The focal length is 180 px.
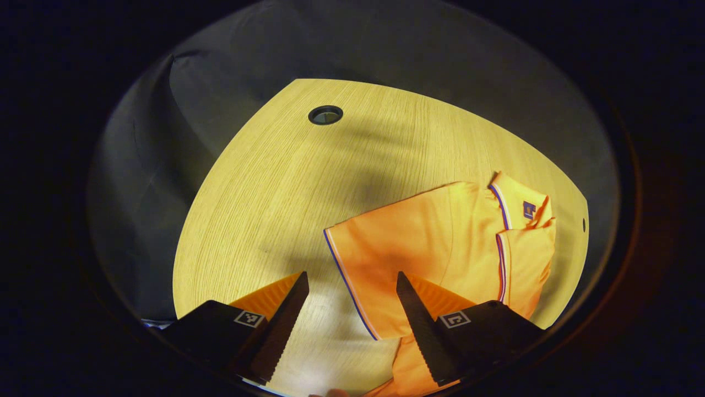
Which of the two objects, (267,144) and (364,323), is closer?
(364,323)

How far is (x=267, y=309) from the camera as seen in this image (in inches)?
3.18

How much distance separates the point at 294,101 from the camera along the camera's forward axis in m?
0.261

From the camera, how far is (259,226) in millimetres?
186

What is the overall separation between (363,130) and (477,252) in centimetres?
23.6

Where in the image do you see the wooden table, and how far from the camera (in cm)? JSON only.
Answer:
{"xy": [265, 182], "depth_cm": 20.5}

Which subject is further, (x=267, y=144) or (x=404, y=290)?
(x=267, y=144)

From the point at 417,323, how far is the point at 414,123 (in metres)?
0.276

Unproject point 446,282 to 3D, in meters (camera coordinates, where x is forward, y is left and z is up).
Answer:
(0.155, -0.104, -0.100)

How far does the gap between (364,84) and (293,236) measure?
339 millimetres

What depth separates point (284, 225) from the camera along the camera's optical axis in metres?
0.187

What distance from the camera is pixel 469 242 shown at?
0.170 metres

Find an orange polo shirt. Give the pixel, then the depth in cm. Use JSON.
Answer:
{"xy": [440, 242], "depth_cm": 17.2}

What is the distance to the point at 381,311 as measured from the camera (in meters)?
0.146

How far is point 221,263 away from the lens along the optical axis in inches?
6.51

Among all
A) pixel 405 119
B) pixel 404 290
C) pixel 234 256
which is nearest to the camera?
pixel 404 290

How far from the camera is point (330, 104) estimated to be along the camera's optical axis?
25.3 centimetres

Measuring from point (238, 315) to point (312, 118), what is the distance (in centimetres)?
28.0

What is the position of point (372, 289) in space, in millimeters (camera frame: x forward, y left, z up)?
(156, -20, -99)
